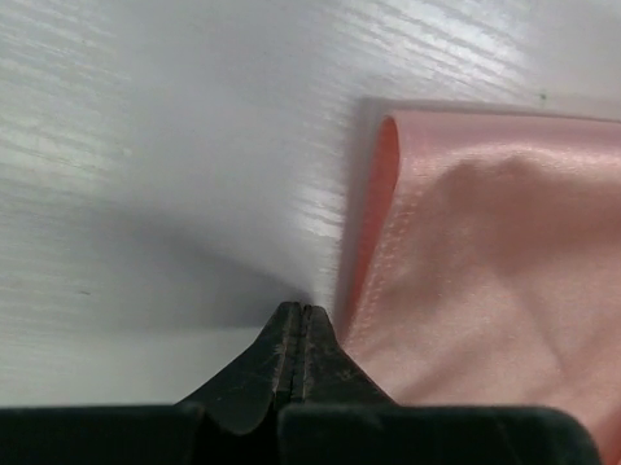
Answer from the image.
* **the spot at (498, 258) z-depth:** 14.9 cm
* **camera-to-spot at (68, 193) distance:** 12.1 cm
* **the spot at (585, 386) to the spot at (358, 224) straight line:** 11.7 cm
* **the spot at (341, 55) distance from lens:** 12.0 cm
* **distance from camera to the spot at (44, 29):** 10.6 cm
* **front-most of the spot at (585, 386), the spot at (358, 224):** the spot at (358, 224)
